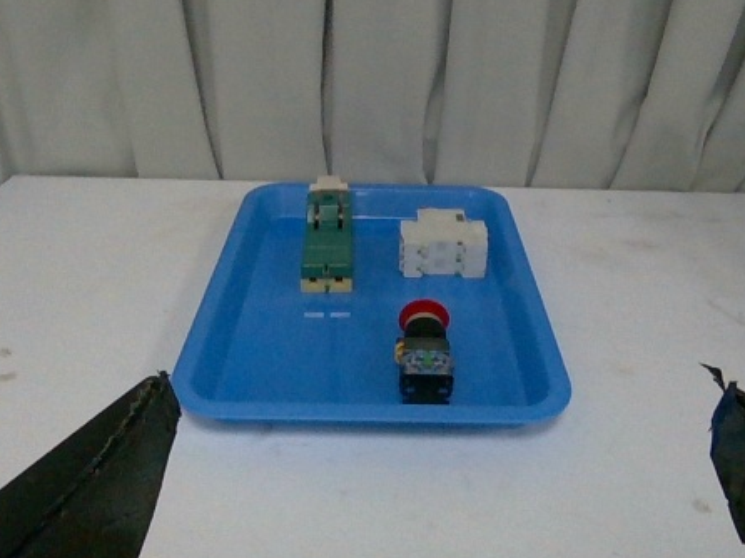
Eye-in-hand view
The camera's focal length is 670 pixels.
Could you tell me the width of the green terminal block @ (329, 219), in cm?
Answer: About 4.0 cm.
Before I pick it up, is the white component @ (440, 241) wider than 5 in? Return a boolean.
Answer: False
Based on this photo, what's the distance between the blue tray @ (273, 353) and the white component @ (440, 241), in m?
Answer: About 0.175 m.
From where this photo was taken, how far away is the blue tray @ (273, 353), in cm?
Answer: About 50.2 cm.
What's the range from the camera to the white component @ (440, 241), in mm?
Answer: About 578 mm.
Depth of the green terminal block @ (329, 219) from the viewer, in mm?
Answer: About 609 mm.
